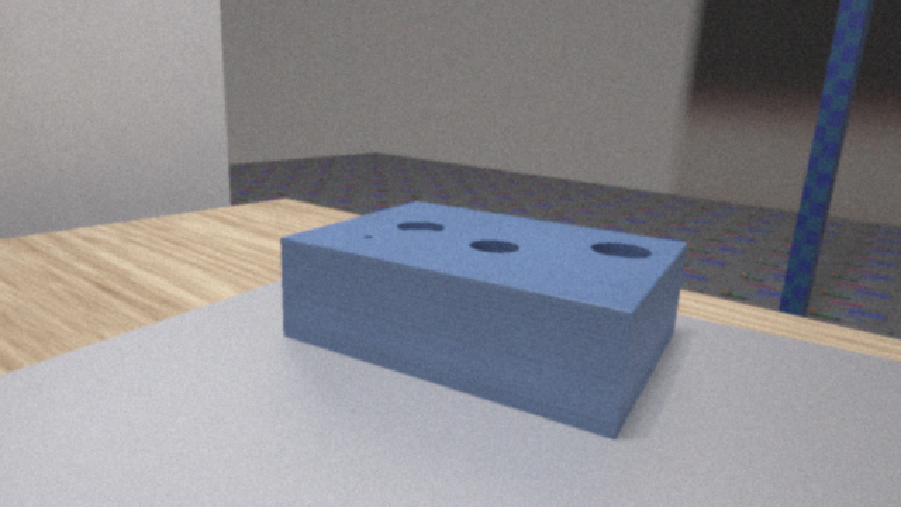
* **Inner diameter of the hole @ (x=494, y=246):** 2.5cm
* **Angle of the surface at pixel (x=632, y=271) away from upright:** 90°
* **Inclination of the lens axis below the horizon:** 16°
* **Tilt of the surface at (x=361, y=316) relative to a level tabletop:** 90°
